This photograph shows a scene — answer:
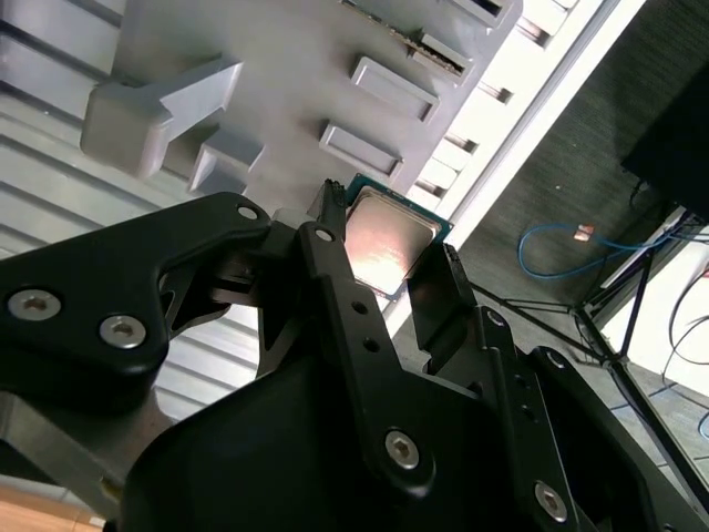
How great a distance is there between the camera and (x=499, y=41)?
0.273 meters

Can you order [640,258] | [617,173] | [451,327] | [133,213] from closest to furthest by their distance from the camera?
[451,327] < [133,213] < [640,258] < [617,173]

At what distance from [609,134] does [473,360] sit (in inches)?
49.60

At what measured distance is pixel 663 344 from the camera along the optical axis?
1.335 m

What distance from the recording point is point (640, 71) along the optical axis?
41.31 inches

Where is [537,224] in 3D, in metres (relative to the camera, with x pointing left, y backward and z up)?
(-0.539, -1.278, 0.115)

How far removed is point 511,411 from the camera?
8.2 centimetres

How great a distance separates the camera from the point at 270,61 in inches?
11.14

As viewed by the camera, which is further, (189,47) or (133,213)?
(133,213)

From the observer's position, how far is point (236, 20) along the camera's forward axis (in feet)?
0.890

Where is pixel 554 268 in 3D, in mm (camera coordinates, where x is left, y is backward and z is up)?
(-624, -1356, -16)

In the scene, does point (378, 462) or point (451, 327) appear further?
point (451, 327)

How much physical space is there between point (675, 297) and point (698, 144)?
0.476 metres

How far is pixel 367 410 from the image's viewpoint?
0.217ft

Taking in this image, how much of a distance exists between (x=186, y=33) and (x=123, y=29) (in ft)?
0.133

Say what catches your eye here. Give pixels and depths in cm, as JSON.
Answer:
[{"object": "cpu", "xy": [388, 243], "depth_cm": 15.4}, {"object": "grey fixture plate", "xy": [278, 67], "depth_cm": 28.5}]

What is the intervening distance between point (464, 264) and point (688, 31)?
77.5cm

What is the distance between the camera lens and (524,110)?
0.301 m
